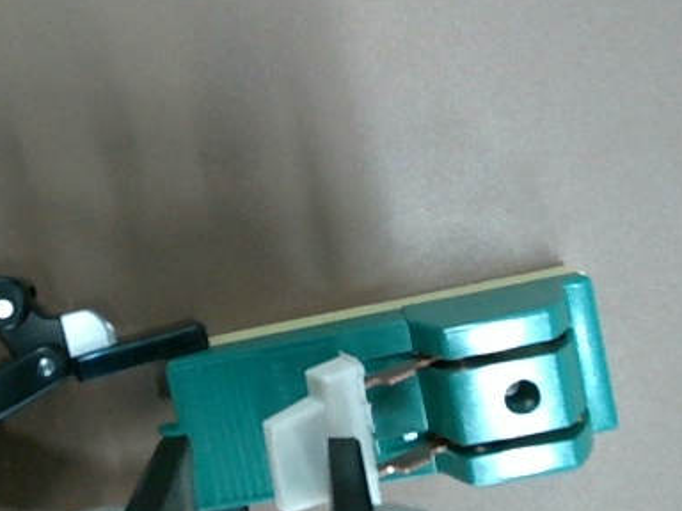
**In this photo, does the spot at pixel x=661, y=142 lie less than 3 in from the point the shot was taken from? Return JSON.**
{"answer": false}

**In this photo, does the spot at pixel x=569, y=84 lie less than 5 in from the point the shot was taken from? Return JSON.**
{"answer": false}

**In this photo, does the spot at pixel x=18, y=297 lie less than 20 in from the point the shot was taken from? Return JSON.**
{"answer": true}

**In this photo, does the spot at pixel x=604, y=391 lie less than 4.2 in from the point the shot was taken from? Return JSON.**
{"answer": false}

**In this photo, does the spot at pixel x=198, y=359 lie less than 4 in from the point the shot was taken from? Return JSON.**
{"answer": false}

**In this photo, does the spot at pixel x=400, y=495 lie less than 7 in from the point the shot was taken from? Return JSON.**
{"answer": false}

